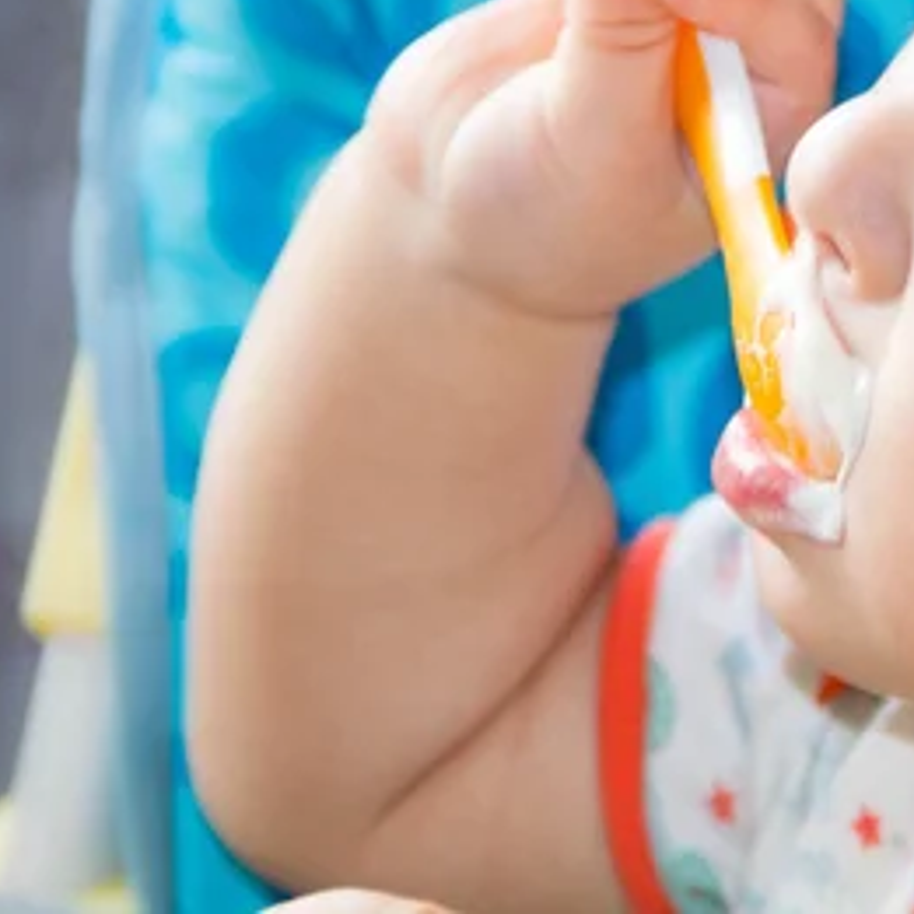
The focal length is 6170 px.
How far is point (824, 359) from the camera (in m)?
0.767
